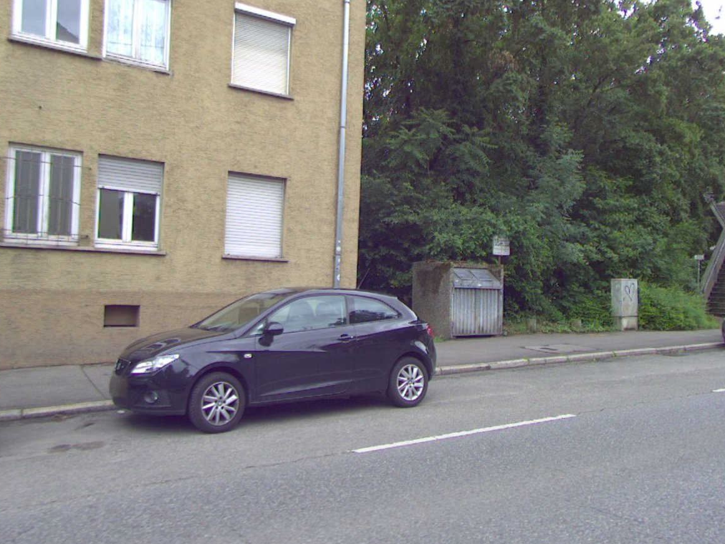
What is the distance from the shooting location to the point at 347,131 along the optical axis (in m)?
11.9

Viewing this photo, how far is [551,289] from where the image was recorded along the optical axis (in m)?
18.1

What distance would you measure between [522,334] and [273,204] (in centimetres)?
660

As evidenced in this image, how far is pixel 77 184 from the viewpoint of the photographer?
356 inches

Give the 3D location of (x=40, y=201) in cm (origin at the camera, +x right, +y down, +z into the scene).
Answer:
(-480, -102, 874)

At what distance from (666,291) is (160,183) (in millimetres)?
15264

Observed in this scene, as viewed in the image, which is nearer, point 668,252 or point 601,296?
point 601,296

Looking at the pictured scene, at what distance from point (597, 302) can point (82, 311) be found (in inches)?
549

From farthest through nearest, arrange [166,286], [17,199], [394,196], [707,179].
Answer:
[707,179] > [394,196] > [166,286] > [17,199]

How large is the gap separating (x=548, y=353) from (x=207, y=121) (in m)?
7.45

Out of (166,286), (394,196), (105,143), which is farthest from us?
(394,196)

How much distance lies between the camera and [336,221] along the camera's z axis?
11630mm

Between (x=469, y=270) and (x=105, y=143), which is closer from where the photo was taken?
(x=105, y=143)

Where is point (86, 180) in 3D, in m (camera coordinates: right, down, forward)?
(-4.23, -1.35, 9.05)

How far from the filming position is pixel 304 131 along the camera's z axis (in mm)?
11291

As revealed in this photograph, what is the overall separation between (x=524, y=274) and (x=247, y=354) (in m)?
11.7

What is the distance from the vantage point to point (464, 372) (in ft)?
32.7

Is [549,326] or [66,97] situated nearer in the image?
[66,97]

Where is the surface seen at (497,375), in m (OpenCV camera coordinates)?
(2.00, 1.49, 9.48)

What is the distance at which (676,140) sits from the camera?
69.9 ft

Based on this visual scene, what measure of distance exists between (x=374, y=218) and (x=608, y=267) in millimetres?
7017

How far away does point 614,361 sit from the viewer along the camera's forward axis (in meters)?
11.4

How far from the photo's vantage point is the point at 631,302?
17.8 metres
